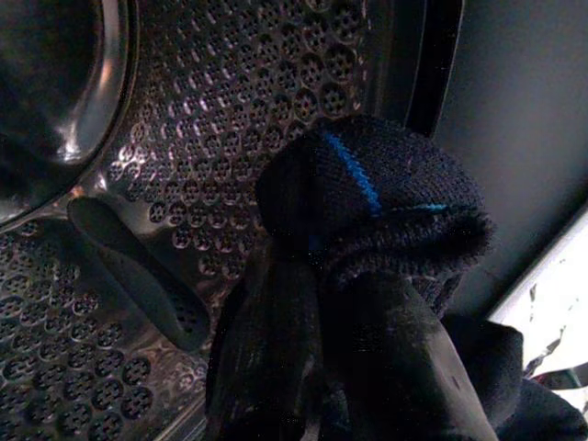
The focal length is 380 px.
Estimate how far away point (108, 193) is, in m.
0.460
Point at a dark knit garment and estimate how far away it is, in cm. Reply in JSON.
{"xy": [378, 193], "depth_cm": 7.3}
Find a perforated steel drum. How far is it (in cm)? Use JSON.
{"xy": [211, 138], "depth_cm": 40.4}
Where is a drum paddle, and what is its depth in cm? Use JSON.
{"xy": [138, 276], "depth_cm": 36.7}
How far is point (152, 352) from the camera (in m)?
0.348
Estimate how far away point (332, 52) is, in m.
0.306
